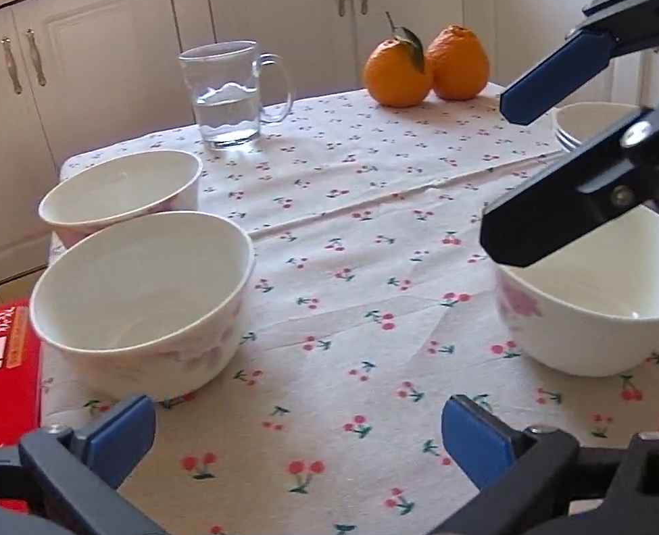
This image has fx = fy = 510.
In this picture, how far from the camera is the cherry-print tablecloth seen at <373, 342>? ~24.8cm
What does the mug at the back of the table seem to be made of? Clear glass
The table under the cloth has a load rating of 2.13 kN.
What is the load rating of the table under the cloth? The table's load rating is 2.13 kN.
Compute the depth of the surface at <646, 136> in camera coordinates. ~9.2cm
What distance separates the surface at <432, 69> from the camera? ~56.6cm
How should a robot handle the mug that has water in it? Grip it gently and keep it upright so the water doesn't spill.
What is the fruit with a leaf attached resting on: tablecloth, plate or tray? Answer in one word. Tablecloth
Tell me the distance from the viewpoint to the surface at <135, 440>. ~11.8cm
